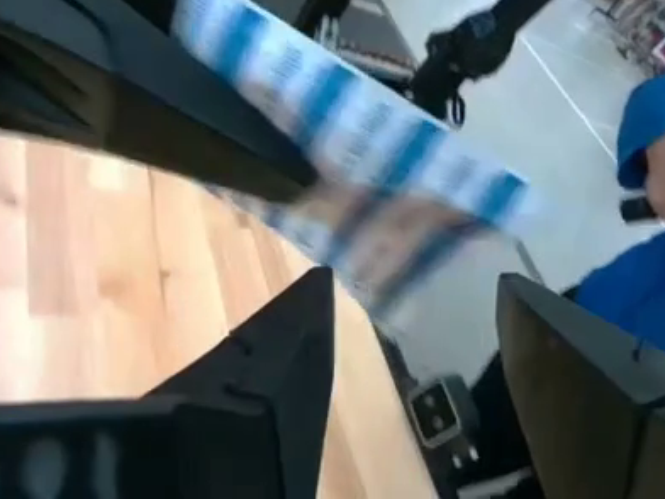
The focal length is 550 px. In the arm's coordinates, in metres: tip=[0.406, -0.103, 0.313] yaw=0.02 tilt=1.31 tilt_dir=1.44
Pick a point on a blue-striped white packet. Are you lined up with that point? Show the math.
Blue-striped white packet: pixel (411, 194)
Going straight down, the gripper lands at: (423, 294)
Offset right in the picture ≈ -0.013 m
Offset up in the picture ≈ 0.006 m
Picture right, in the arm's axes = (cos(yaw), sin(yaw)) = (cos(0.02), sin(0.02)) = (1.000, 0.020)
Picture up, in the arm's axes = (-sin(yaw), cos(yaw)) = (-0.020, 1.000)
Move = offset right × picture right + offset up × picture up = -0.013 × (1.000, 0.020) + 0.006 × (-0.020, 1.000) = (-0.013, 0.006) m
Goal = tip + move = (0.406, -0.103) + (-0.013, 0.006) = (0.393, -0.097) m
Length of the move = √((-0.013)² + 0.006²) = 0.014 m
Lined up (within 0.02 m)? 0.014 < 0.02, so yes
